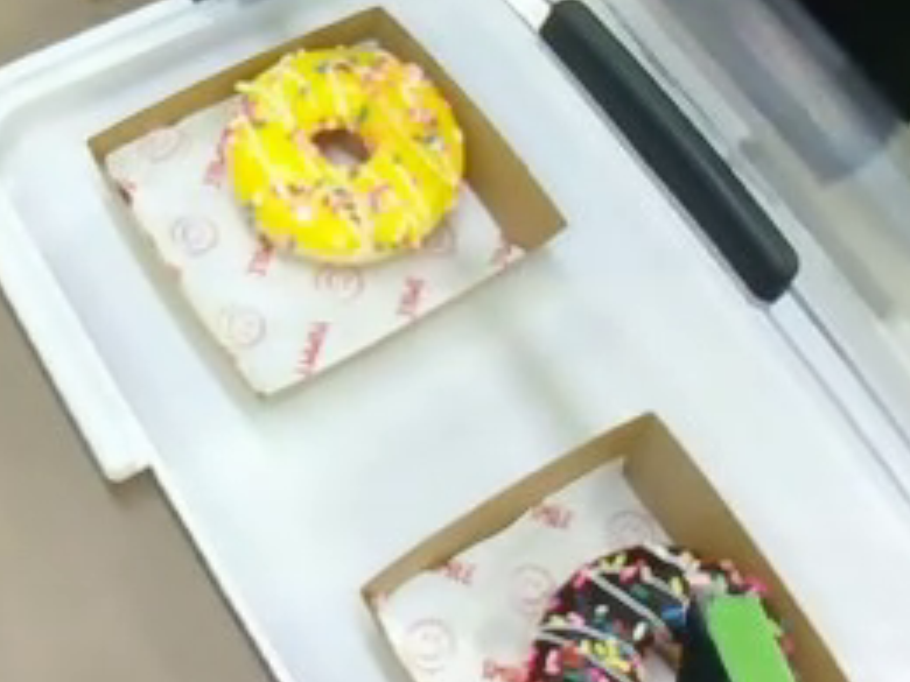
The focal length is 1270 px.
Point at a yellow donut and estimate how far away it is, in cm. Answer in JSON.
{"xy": [348, 152], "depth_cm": 51.1}
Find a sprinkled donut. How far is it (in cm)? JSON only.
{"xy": [610, 617], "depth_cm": 40.3}
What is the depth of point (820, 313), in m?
0.292
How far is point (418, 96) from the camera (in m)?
0.501
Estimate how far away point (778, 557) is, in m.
0.458
